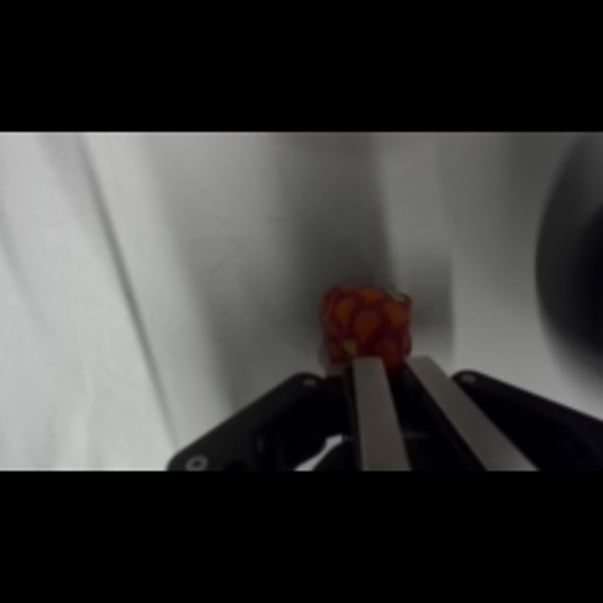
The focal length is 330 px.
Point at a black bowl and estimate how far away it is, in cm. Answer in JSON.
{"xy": [580, 257], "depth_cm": 17.5}
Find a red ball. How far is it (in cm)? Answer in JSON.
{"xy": [364, 321], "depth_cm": 13.4}
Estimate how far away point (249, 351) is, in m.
0.186
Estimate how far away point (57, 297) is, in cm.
17.6
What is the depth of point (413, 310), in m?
0.181
